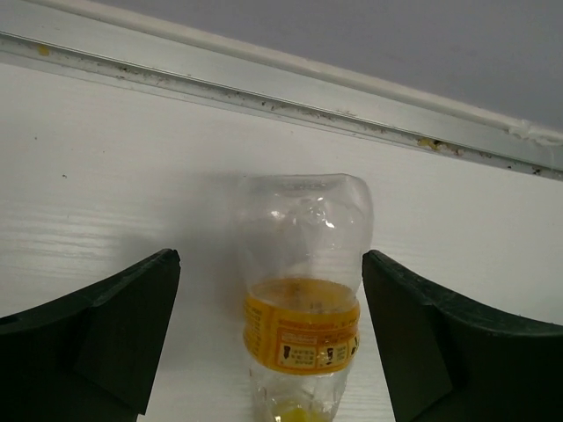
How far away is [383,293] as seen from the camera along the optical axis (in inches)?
4.69

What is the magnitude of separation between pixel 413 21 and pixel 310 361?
181mm

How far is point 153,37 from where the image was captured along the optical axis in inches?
7.86

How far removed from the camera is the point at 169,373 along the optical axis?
187 millimetres

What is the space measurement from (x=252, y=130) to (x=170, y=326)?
0.123 m

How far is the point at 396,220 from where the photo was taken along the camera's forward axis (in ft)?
0.763

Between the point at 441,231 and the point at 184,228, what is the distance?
0.174 m

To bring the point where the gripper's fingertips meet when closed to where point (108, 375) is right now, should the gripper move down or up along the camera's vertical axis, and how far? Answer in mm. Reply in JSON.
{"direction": "down", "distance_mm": 26}

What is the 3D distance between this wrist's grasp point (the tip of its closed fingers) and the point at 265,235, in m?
0.045

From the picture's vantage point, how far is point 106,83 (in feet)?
0.623

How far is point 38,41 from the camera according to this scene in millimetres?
183

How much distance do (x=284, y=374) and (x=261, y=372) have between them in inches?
0.45

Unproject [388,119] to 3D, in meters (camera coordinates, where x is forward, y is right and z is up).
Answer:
(0.241, 0.073, 0.068)

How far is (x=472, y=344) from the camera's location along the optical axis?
6.2 centimetres

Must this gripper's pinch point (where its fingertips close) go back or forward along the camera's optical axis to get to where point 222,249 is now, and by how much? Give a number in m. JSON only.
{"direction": "forward", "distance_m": 0.050}

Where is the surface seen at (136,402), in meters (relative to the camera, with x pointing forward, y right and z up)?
(0.108, -0.046, -0.059)

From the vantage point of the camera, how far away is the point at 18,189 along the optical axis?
17.2 cm

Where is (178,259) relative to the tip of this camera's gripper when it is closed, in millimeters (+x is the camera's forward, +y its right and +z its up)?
(2, -41, -3)

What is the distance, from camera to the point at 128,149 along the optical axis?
0.616 ft

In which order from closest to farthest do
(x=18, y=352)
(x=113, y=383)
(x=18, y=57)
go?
(x=18, y=352) < (x=113, y=383) < (x=18, y=57)

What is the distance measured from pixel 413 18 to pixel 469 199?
0.441ft

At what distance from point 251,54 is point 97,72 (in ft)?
0.297

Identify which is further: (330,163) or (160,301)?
(330,163)

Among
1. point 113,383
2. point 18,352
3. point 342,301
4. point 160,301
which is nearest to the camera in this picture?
point 18,352

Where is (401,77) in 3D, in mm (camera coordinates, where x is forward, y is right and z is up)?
(237, 81, 96)

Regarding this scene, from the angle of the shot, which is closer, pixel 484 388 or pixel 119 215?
pixel 484 388

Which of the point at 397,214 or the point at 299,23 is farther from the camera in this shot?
the point at 397,214
